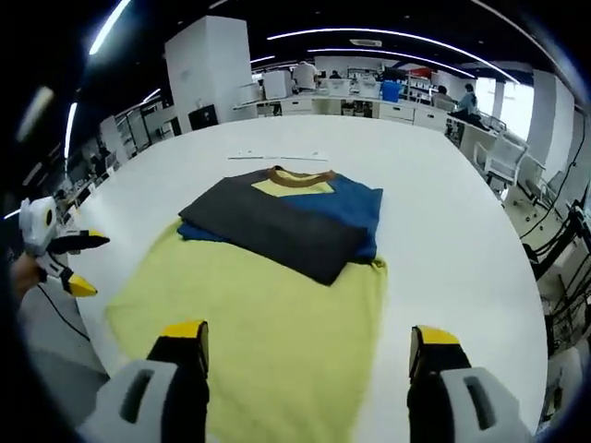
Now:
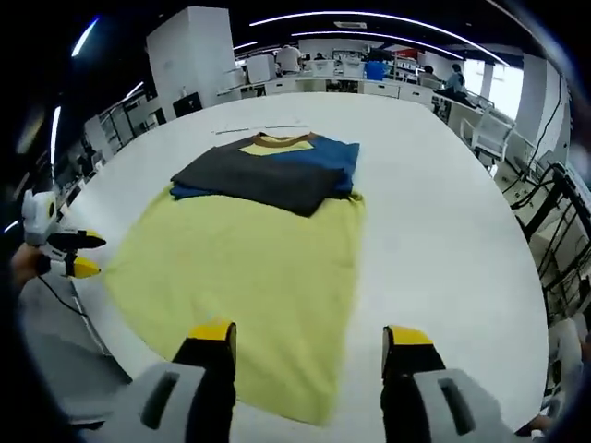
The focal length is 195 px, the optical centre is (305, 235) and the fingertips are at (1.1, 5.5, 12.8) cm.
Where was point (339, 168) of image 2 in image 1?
[362, 227]
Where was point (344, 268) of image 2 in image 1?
[363, 348]
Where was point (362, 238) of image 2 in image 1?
[383, 315]
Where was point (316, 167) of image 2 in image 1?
[337, 222]
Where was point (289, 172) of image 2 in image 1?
[308, 224]
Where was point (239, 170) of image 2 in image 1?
[252, 214]
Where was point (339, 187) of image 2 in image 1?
[362, 252]
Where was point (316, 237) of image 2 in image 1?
[335, 312]
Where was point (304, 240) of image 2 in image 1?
[322, 315]
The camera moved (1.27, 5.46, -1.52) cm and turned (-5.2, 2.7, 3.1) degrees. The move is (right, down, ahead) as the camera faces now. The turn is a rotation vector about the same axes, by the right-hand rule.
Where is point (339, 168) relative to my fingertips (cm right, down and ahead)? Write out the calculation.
Same point in image 1: (362, 227)
Lens distortion: small
Corrected for the turn = (362, 227) rotated by (5.2, -2.7, -3.1) degrees = (352, 207)
Parallax in y = 207 - 168 = 39 px
Pixels from centre = 207 - 235 = -28 px
Depth = (focal length * move down - pixels from centre * move ahead) / parallax = (195 * 5.46 - (-28) * (-1.52)) / 39 = (1064.7 - 42.56) / 39 = 1022.14 / 39 = 26.2 cm
Right of the camera ~ 4.8 cm
Down from the camera ~ -9.6 cm
Offset = (right, down, depth) - fingertips = (4.8, -9.6, 26.2) - (1.1, 5.5, 12.8) = (3.7, -15.1, 13.4) cm
Between the fingers? no
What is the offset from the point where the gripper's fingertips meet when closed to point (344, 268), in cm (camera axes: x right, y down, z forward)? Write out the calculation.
Same point in image 1: (363, 348)
Lens distortion: too large to triangulate
Depth by eye ~ 17.4 cm
Right of the camera = (x - centre x) * depth / focal length = (344 - 305) * 17.4 / 195 = 3.5 cm
Down from the camera = (y - centre y) * depth / focal length = (268 - 235) * 17.4 / 195 = 2.9 cm
Offset = (right, down, depth) - fingertips = (3.5, 2.9, 17.4) - (1.1, 5.5, 12.8) = (2.4, -2.6, 4.6) cm
Between the fingers? no
